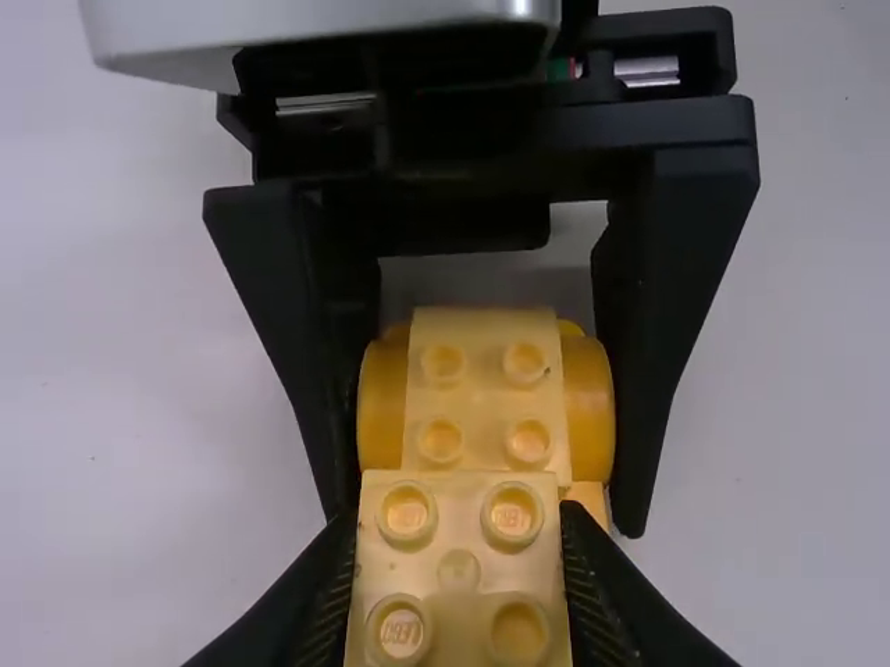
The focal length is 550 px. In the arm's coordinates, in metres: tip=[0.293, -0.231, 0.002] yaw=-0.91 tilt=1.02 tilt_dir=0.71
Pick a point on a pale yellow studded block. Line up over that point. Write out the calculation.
Pale yellow studded block: at (456, 567)
Going straight down, the gripper lands at: (459, 535)
Offset right in the image ≈ 0.000 m
Offset up in the image ≈ -0.008 m
Image right, in the arm's axes = (cos(yaw), sin(yaw)) = (cos(-0.91), sin(-0.91)) = (0.614, -0.790)
Image up, in the arm's axes = (-sin(yaw), cos(yaw)) = (0.790, 0.614)
Move = offset right * image right + offset up * image up = 0.000 * (0.614, -0.790) + (-0.008) * (0.790, 0.614) = (-0.006, -0.005) m
Target = tip + move = (0.293, -0.231) + (-0.006, -0.005) = (0.287, -0.236) m
Distance to move = sqrt((-0.006)^2 + (-0.005)^2) = 0.008 m
Lined up to begin with (within 0.02 m)? 0.008 < 0.02, so yes
